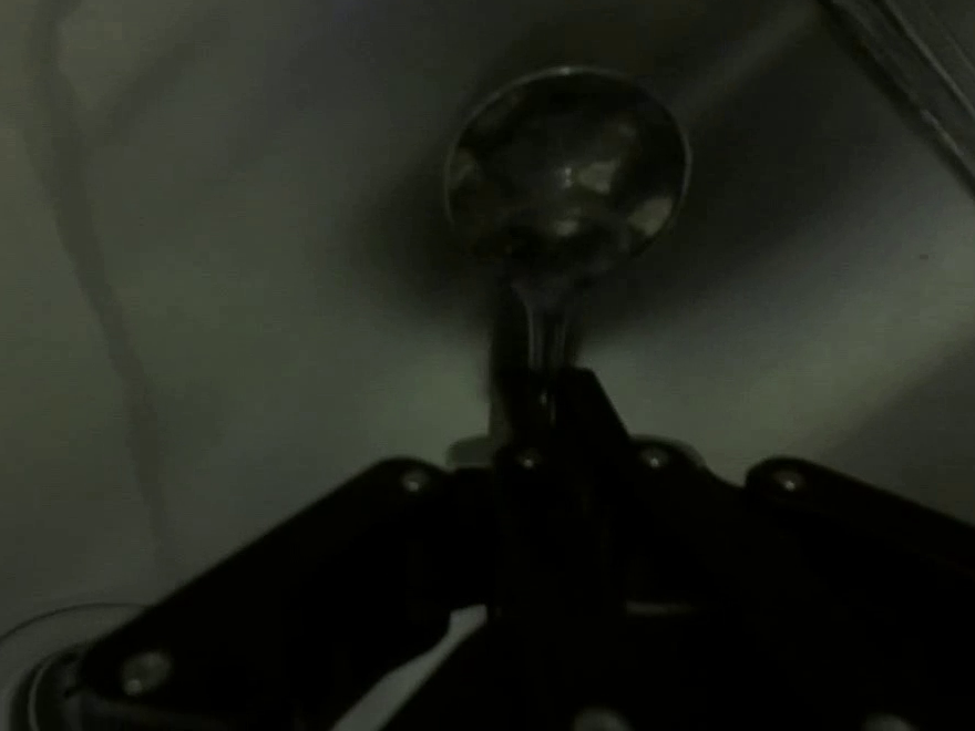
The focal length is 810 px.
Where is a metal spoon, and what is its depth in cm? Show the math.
Location: (567, 162)
Edge pixels: (459, 134), (627, 259)
Span in the image = sqrt((627 - 459)**2 + (259 - 134)**2) = 209 px
Actual span ~ 4.0 cm
Depth = focal length * actual span / span in the image = 810 * 4.0 / 209 = 15.5 cm
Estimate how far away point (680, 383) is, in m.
0.175
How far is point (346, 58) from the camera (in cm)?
15.2
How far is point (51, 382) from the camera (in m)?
0.181
